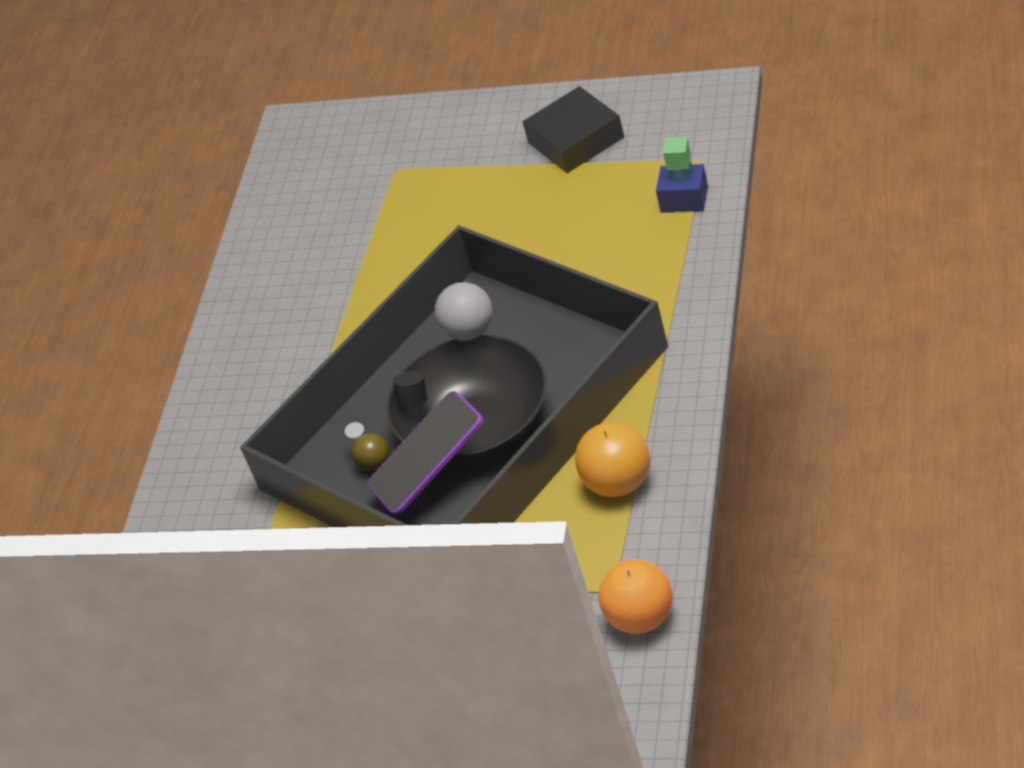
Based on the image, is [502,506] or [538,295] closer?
[502,506]

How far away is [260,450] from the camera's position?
8.155 ft

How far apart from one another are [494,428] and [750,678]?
30.00 inches

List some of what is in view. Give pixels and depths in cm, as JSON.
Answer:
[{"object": "coin", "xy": [354, 430], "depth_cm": 248.6}, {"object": "block", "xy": [682, 191], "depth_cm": 265.6}]

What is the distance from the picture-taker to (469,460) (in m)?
2.471

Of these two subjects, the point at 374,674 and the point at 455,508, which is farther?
the point at 455,508

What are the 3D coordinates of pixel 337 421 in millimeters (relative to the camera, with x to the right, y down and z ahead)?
(-204, 44, 2560)

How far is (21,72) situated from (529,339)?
2236 mm

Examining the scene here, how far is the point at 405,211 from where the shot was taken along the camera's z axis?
110.14 inches

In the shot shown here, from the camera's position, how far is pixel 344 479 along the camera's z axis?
8.181 feet

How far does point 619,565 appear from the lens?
2.243m

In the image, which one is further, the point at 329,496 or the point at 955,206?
the point at 955,206

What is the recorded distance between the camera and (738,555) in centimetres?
321.5

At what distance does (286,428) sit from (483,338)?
249mm

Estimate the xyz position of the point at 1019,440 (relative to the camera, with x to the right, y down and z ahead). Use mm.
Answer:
(753, 84, 3247)

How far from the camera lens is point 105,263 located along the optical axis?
400.0cm

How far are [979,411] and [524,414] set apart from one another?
107.0 centimetres

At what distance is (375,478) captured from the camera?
243.2cm
